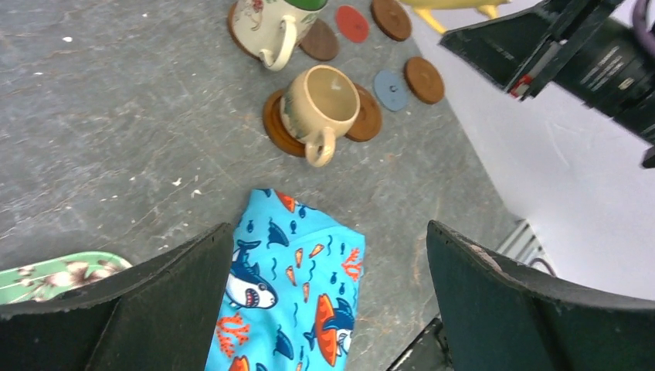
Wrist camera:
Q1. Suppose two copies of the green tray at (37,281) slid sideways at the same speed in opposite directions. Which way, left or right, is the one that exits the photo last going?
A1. right

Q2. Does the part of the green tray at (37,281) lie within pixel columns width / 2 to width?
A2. no

